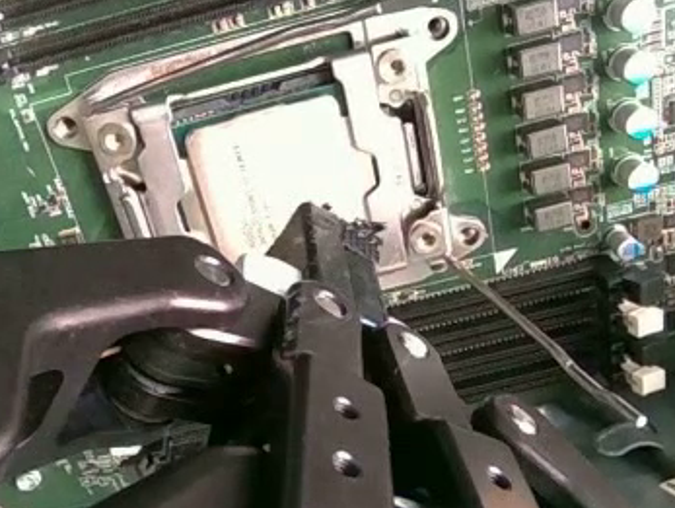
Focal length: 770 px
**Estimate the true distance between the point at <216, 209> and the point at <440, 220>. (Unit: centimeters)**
Estimated: 5.9cm.

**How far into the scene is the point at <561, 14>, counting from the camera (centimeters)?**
19.2cm or so.

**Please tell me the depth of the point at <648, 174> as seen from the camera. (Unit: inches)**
The depth is 8.1in.

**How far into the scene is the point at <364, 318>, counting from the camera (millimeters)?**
That's 130mm.

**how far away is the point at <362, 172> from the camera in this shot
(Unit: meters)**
Its depth is about 0.197m.

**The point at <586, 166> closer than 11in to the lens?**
Yes.

